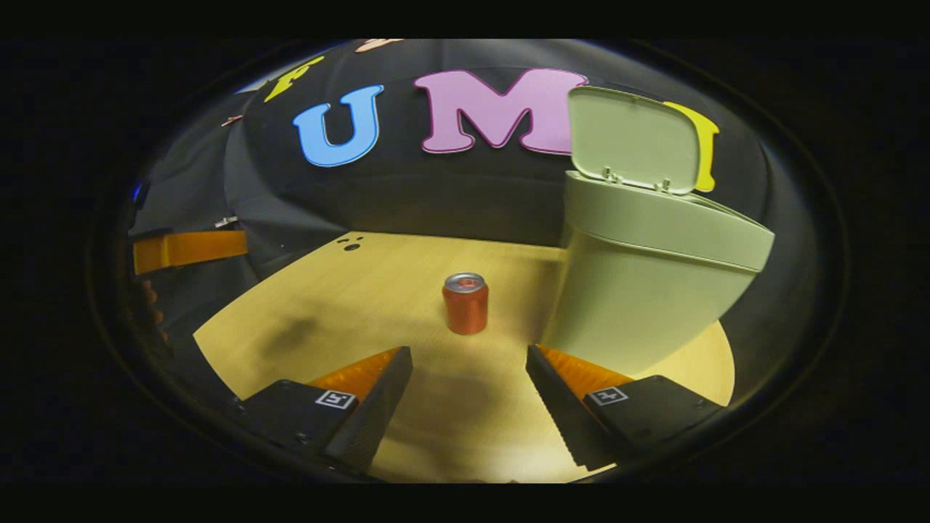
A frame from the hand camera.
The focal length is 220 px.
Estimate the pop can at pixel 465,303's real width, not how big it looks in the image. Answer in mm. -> roughly 61 millimetres
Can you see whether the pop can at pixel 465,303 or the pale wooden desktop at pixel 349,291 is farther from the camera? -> the pale wooden desktop
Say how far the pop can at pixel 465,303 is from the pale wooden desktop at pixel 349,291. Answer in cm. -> roughly 30.6 centimetres
